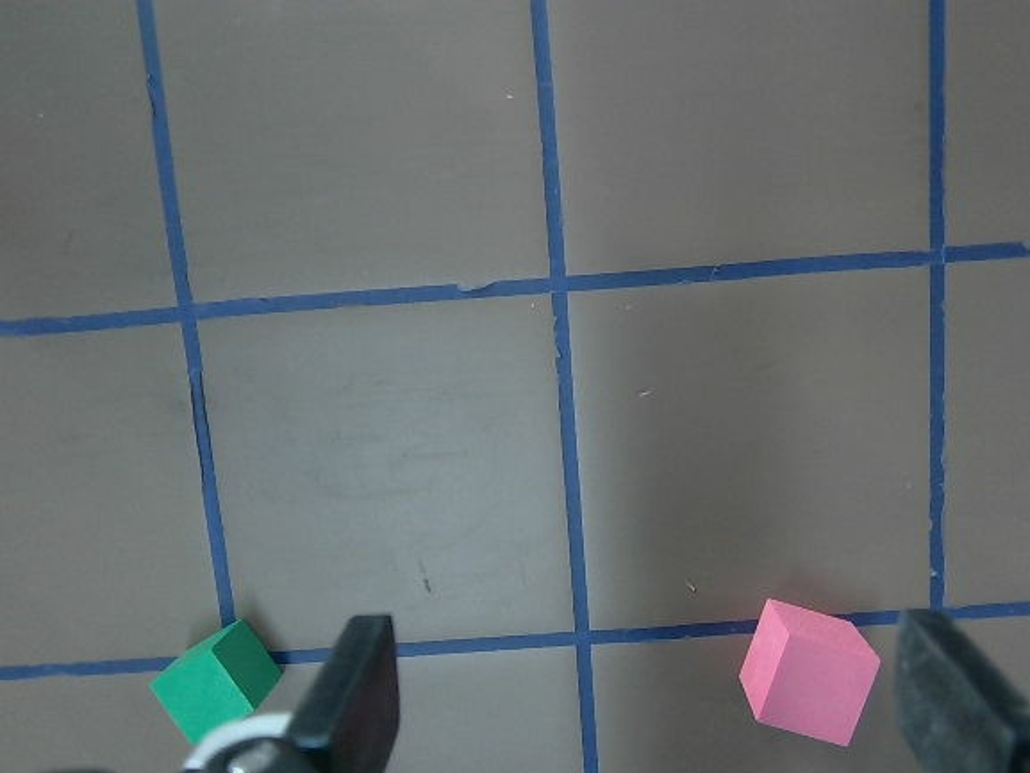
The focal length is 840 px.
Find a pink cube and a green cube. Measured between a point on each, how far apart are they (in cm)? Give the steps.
Pink cube: pixel (809, 668), depth ≈ 49.7 cm
Green cube: pixel (216, 675), depth ≈ 51.8 cm
Difference across the image ≈ 36.3 cm
Depth difference = 51.8 - 49.7 = 2.1 cm
Total distance = sqrt(difference across the image^2 + depth difference^2) = sqrt(36.3^2 + 2.1^2) = 36.4 cm
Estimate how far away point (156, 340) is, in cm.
53.5
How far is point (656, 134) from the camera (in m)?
0.512
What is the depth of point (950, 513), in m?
0.551
